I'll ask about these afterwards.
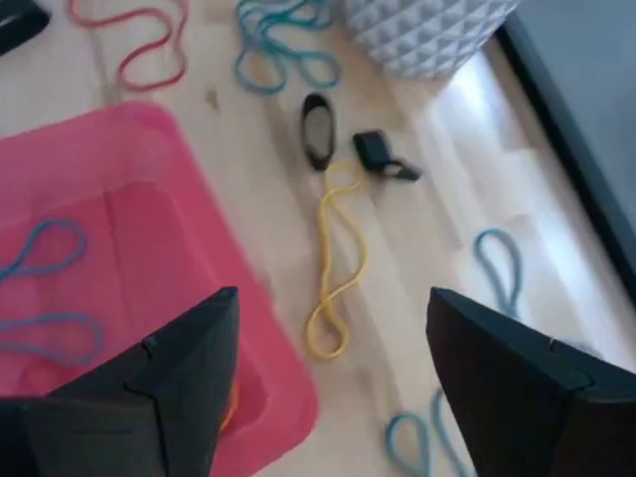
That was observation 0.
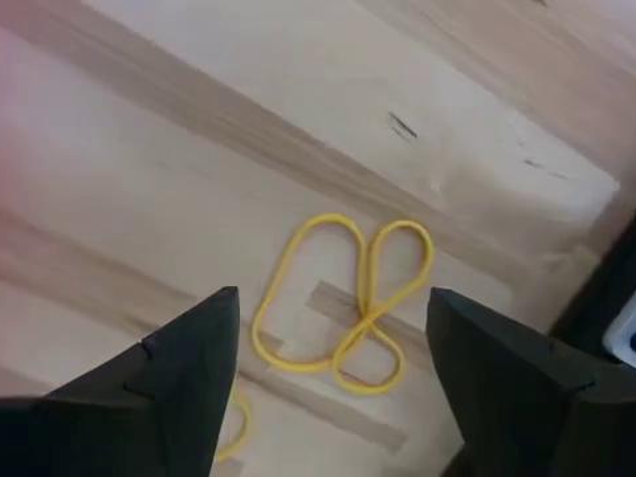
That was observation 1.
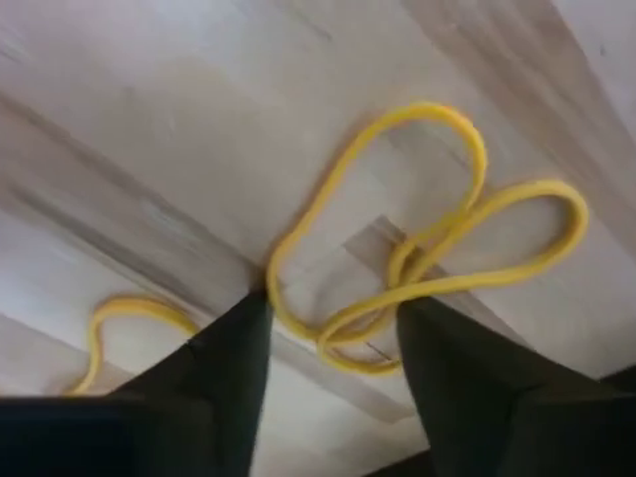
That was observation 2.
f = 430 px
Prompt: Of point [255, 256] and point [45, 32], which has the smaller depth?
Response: Looks like point [45, 32].

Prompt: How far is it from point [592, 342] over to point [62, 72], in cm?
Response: My estimate is 13.2 cm.

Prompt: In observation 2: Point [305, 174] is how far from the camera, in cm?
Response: Estimated at 7.5 cm.

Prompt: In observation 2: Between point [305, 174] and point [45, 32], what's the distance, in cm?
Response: Roughly 4.4 cm in a straight line.

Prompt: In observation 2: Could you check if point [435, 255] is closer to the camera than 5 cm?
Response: No

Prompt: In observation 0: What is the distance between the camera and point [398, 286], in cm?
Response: 29.9 cm, roughly.

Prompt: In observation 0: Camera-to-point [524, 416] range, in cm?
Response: 7.1 cm.

